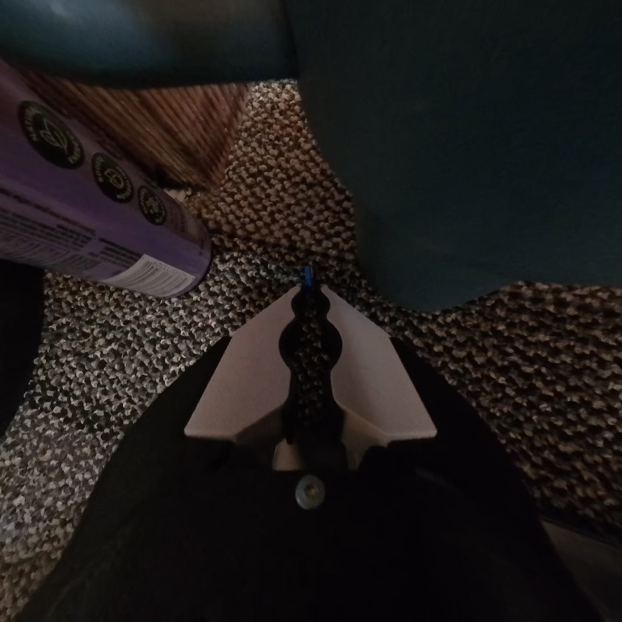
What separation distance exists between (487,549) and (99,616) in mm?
59

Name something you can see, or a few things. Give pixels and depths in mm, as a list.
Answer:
- purple can (84,219): 91 mm

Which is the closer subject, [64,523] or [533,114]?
[533,114]

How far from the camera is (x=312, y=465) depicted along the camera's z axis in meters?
0.140

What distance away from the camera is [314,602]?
3.8 centimetres

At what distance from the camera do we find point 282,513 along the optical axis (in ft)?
0.154

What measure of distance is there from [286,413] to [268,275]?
0.350 ft

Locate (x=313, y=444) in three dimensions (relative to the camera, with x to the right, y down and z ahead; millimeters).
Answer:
(1, 72, 142)

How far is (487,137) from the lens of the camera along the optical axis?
0.029 metres

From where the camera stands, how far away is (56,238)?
89 millimetres

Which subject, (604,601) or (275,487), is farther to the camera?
(604,601)

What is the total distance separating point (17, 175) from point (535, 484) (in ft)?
0.747

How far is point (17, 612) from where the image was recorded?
157 mm

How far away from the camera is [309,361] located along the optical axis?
5.93 inches

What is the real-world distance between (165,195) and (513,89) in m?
0.146

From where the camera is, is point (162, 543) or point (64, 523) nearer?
point (162, 543)

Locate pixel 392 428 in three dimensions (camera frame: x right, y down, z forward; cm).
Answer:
(2.0, 2.9, 6.5)

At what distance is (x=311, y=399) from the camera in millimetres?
147
